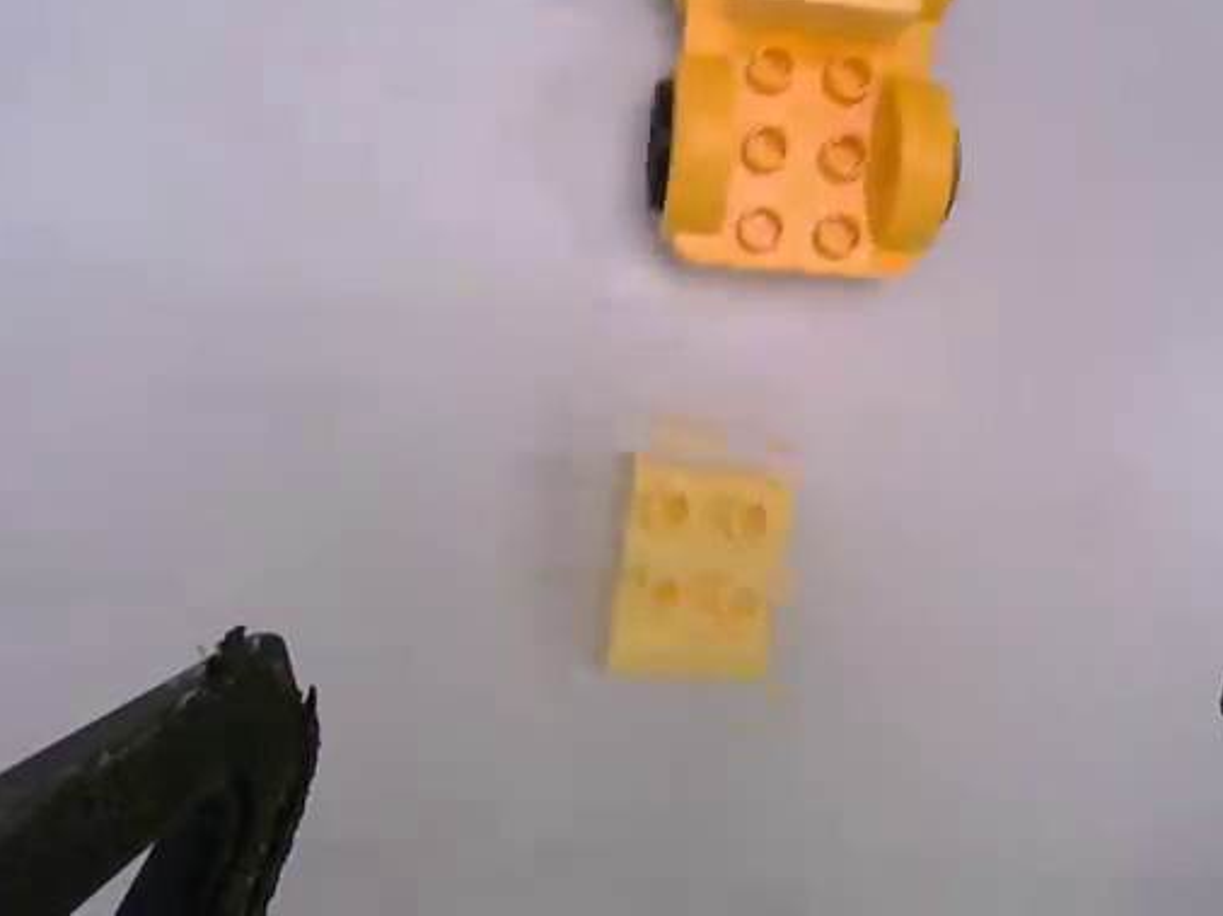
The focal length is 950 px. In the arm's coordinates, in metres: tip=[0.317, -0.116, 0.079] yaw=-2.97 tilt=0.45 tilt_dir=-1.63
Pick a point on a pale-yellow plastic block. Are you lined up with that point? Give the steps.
Pale-yellow plastic block: pixel (704, 554)
Going straight down, the gripper lands at: (702, 512)
Offset right in the image ~ 0.000 m
Offset up in the image ~ -0.009 m
Image right, in the arm's axes = (cos(yaw), sin(yaw)) = (cos(-2.97), sin(-2.97)) = (-0.985, -0.171)
Image up, in the arm's axes = (-sin(yaw), cos(yaw)) = (0.171, -0.985)
Move = offset right * image right + offset up * image up = 0.000 * (-0.985, -0.171) + (-0.009) * (0.171, -0.985) = (-0.002, 0.009) m
New position = tip + move = (0.317, -0.116) + (-0.002, 0.009) = (0.315, -0.107) m
Distance to move = sqrt((-0.002)**2 + 0.009**2) = 0.009 m
Lined up (within 0.02 m)? 0.009 < 0.02, so yes
